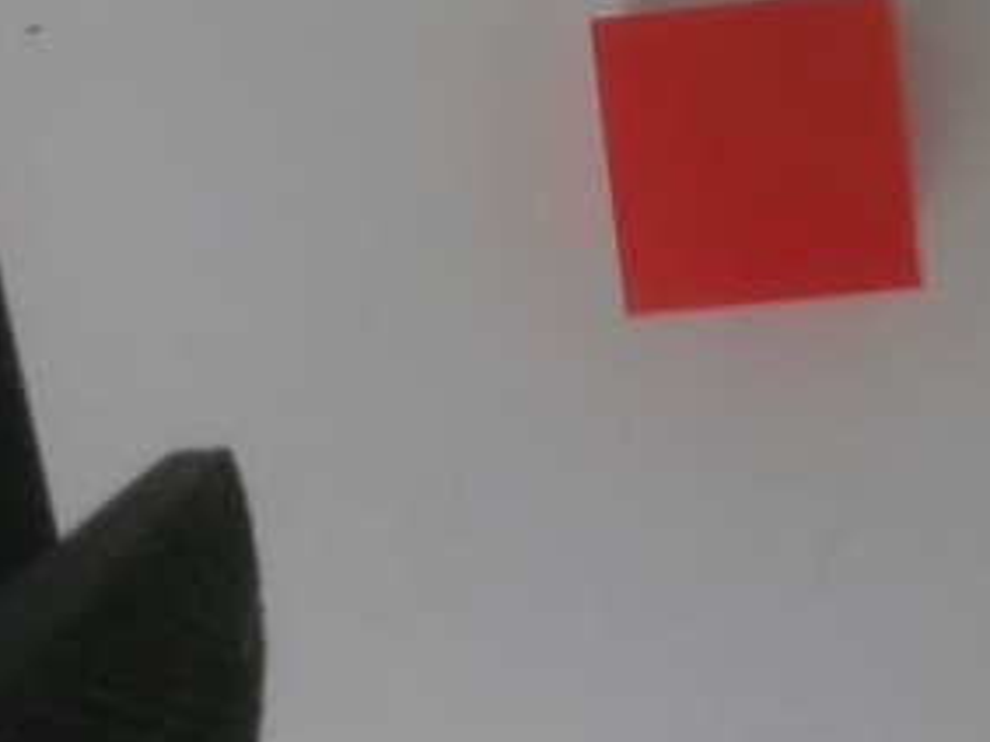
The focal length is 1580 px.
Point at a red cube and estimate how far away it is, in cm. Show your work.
Location: (760, 152)
Endpoints: (741, 0), (774, 303)
Span in pixels = √((774 - 741)² + (303 - 0)²) = 305 px
Actual span ≈ 4.9 cm
Distance from the camera = focal length × actual span / span in pixels = 1580 × 4.9 / 305 = 25.4 cm
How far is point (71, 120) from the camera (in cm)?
31.5
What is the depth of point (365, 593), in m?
0.31
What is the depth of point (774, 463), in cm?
30.7
